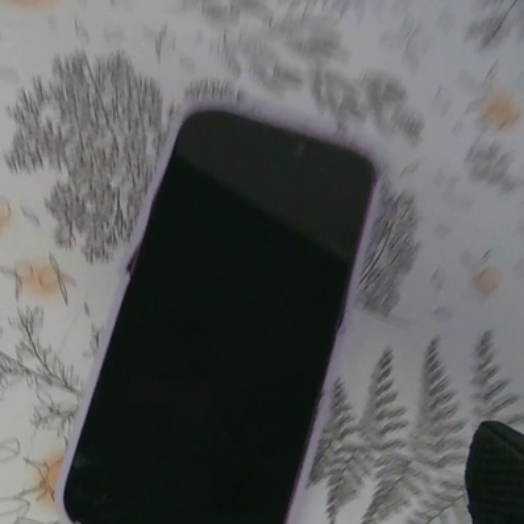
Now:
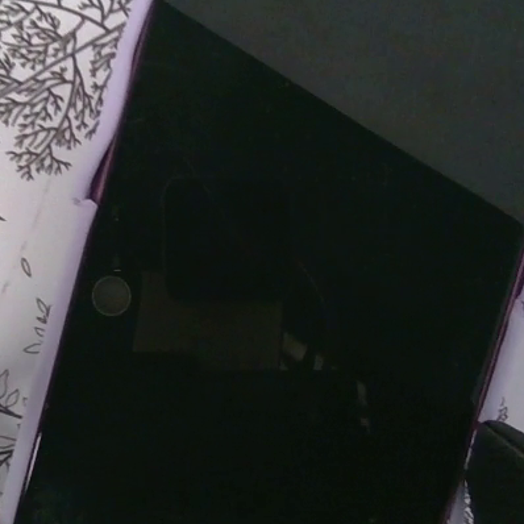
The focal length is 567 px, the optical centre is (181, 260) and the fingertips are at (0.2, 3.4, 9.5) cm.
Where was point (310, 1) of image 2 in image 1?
[237, 182]
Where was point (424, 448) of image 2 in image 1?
[296, 405]
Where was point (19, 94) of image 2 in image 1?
[88, 217]
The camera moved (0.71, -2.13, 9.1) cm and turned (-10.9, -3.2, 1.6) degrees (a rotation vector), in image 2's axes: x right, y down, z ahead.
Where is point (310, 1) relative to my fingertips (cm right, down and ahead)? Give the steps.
Match in image 1: (237, 182)
Lens distortion: small
Corrected for the turn = (237, 182) rotated by (10.9, 3.2, -1.6) degrees = (269, 65)
Parallax in y = 65 - 1 = 64 px
Pixels from centre = 65 - 260 = -195 px
Depth = (focal length * move down - pixels from centre * move ahead) / parallax = (567 * (-2.13) - (-195) * 9.1) / 64 = (-1207.71 - (-1774.5)) / 64 = 566.79 / 64 = 8.9 cm
Right of the camera = (x - centre x) * depth / focal length = (310 - 181) * 8.9 / 567 = 2.0 cm
Down from the camera = (y - centre y) * depth / focal length = (1 - 260) * 8.9 / 567 = -4.1 cm
From the fingertips = (right, down, depth) - fingertips = (2.0, -4.1, 8.9) - (0.2, 3.4, 9.5) = (1.8, -7.5, -0.6) cm
Would closing now pinch that exact spot? no
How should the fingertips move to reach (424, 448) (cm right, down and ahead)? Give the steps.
Match in image 1: (296, 405)
Lens distortion: small
Corrected for the turn = (296, 405) rotated by (10.9, 3.2, -1.6) degrees = (328, 292)
Parallax in y = 292 - 448 = -156 px
Pixels from centre = 292 - 260 = 32 px
Depth = (focal length * move down - pixels from centre * move ahead) / parallax = (567 * (-2.13) - 32 * 9.1) / (-156) = (-1207.71 - 291.2) / (-156) = -1498.91 / (-156) = 9.6 cm
Right of the camera = (x - centre x) * depth / focal length = (424 - 181) * 9.6 / 567 = 4.1 cm
Down from the camera = (y - centre y) * depth / focal length = (448 - 260) * 9.6 / 567 = 3.2 cm
From the fingertips = (right, down, depth) - fingertips = (4.1, 3.2, 9.6) - (0.2, 3.4, 9.5) = (3.9, -0.2, 0.1) cm
Would closing now pinch that exact spot? maybe
